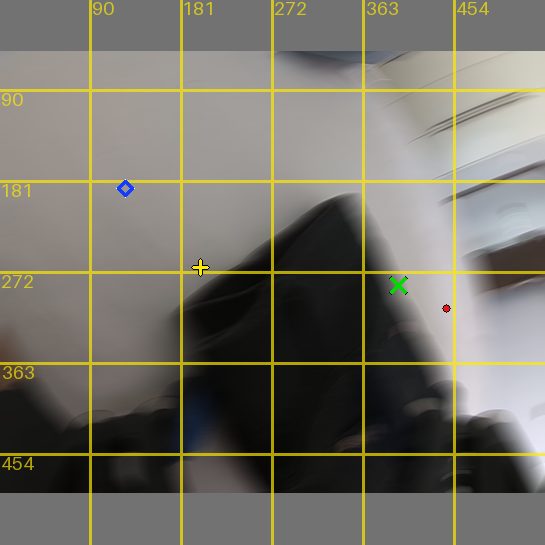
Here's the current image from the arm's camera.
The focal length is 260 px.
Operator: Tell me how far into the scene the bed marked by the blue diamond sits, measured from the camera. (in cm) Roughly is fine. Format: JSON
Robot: {"answer_cm": 12}
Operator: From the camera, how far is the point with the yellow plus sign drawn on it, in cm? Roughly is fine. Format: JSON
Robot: {"answer_cm": 13}
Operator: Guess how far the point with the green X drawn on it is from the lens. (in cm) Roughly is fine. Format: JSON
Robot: {"answer_cm": 29}
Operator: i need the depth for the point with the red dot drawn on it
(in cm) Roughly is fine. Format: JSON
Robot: {"answer_cm": 44}
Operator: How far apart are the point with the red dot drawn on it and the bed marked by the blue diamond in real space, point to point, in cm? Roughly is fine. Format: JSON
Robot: {"answer_cm": 56}
